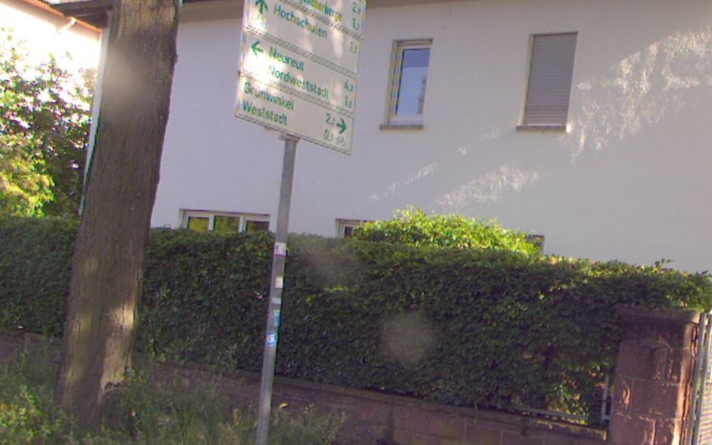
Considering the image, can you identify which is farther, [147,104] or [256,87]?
[147,104]

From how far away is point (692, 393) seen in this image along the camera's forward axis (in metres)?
7.59

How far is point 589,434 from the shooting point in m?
7.79

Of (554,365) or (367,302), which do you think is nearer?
(554,365)

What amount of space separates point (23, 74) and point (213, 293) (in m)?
15.3

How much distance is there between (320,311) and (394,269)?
3.02ft

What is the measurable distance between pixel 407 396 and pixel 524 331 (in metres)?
1.60

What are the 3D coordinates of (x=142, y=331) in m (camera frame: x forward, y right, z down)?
(7.22, -1.59, 0.81)

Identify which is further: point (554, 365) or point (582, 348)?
point (554, 365)

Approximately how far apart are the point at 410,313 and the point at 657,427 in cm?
279

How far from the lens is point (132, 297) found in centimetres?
689

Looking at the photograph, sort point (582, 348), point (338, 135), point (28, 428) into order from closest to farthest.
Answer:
point (338, 135)
point (28, 428)
point (582, 348)

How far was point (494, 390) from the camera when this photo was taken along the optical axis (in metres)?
8.52

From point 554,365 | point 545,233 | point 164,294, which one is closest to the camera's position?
point 554,365

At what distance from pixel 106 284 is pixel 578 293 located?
396 centimetres

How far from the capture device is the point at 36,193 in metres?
20.6

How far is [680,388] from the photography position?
24.3 ft

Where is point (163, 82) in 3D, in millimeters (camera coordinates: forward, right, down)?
(7059, -1337, -938)

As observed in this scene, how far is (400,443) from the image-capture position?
9.07m

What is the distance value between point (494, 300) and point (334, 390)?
211 centimetres

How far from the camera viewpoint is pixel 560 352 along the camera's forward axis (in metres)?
8.26

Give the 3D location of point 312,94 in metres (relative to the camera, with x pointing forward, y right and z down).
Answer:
(6.03, -0.25, -0.76)

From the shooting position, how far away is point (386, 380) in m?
9.37
